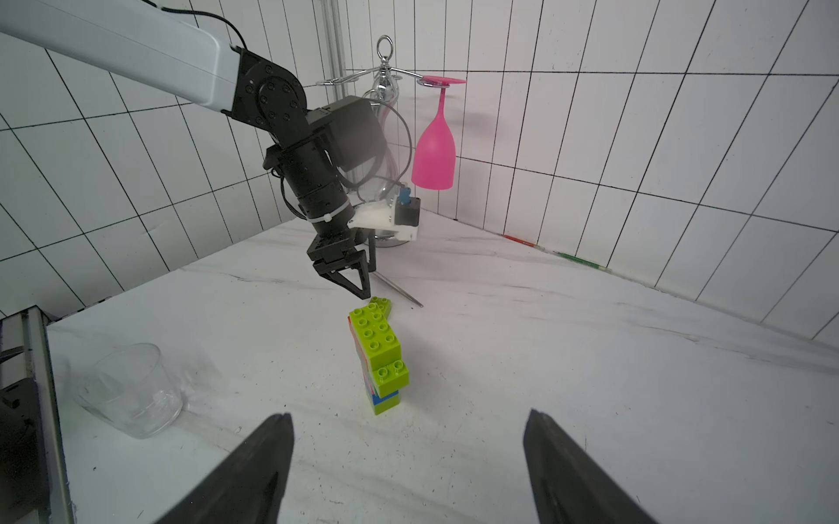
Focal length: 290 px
Q: need to line the fingers up with the square lime-green brick at (391, 377), which way, left or right?
a) left b) right
A: a) left
Q: What's the remaining forward stroke to the square lime-green brick at (391, 377)?
a) 14 centimetres b) 48 centimetres c) 26 centimetres
A: a) 14 centimetres
